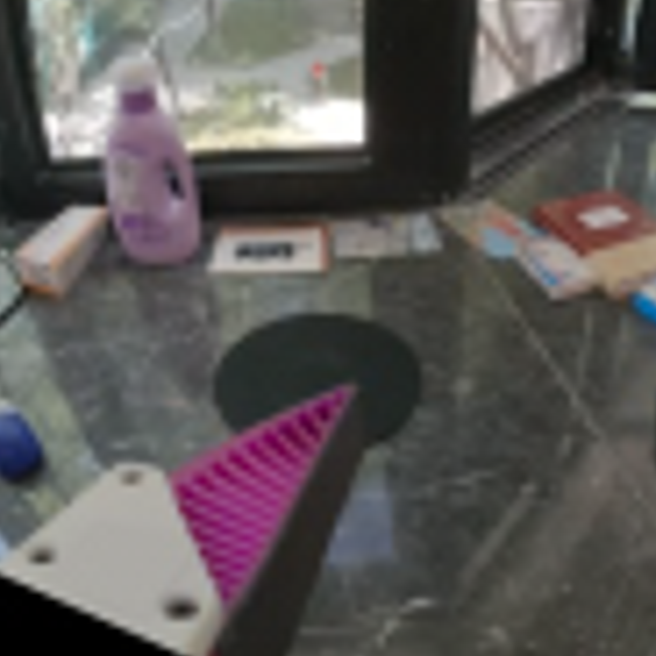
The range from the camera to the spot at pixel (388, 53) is 76 cm.
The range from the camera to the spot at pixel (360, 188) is 90 cm.
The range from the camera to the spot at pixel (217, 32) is 81 cm.
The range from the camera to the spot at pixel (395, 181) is 90 cm.
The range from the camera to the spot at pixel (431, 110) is 82 cm.
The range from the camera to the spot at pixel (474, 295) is 75 cm.
